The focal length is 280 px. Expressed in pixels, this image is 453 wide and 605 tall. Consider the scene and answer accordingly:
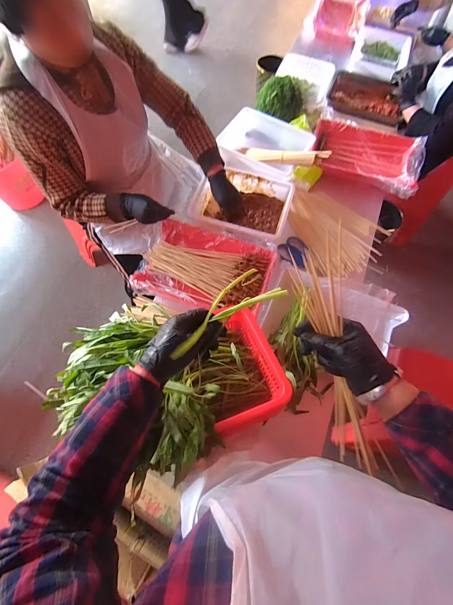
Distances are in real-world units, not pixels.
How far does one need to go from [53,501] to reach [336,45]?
77.88 inches

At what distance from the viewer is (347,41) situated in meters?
1.383

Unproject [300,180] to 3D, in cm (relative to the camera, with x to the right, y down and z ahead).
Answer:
(26.9, -44.4, 103.7)

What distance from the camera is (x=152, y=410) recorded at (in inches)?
13.30

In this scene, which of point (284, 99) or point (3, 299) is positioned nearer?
point (284, 99)

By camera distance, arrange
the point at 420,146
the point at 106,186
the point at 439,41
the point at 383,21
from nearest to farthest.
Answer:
the point at 106,186, the point at 420,146, the point at 439,41, the point at 383,21

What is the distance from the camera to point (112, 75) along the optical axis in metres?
0.738

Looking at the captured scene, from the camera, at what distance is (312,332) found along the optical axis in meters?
0.379

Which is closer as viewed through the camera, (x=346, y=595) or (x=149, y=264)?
(x=346, y=595)

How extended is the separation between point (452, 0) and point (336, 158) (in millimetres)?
1074

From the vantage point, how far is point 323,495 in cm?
23.4

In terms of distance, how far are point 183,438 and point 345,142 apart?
47.73 inches

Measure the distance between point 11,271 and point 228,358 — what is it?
140.8 cm

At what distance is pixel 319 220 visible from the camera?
1010 millimetres

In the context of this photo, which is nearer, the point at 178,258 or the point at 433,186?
the point at 178,258

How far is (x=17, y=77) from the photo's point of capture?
64.7cm

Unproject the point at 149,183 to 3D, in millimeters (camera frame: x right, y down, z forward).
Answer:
(-262, -399, 943)

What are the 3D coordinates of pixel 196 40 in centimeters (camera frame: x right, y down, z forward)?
(-21.8, -188.1, 202.4)

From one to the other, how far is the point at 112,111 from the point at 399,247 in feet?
5.112

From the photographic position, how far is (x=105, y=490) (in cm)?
29.4

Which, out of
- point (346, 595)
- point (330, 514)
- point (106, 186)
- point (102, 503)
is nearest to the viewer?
point (346, 595)

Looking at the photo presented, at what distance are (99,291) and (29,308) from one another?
13.24 inches

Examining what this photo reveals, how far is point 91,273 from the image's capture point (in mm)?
1459
